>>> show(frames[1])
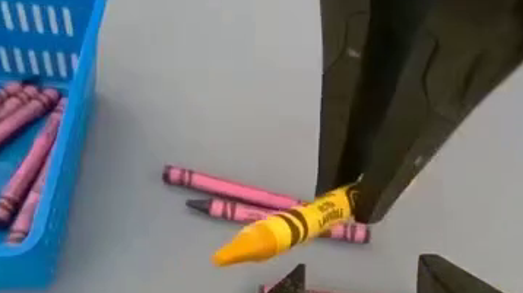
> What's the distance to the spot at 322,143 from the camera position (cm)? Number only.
13.1
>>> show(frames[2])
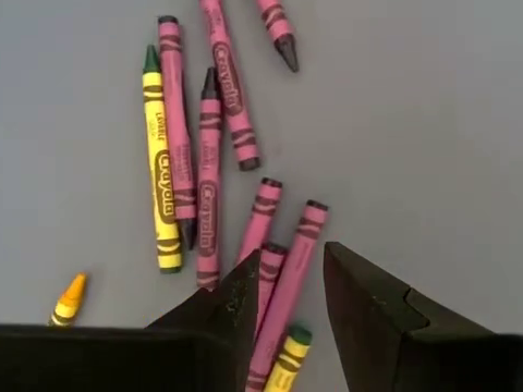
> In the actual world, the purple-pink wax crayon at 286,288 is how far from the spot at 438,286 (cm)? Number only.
5.4
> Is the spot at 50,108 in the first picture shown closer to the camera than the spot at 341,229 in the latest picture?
No.
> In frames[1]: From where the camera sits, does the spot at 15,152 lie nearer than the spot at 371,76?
No.
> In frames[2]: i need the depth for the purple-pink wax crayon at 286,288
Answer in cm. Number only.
12.9
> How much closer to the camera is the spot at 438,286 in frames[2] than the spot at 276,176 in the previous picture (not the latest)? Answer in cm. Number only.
13.0
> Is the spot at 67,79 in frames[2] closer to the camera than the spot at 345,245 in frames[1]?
Yes.
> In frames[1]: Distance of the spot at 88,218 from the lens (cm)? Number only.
22.8
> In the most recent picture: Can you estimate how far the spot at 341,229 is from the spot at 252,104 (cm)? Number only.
5.9
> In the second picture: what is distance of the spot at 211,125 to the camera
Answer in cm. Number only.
13.4
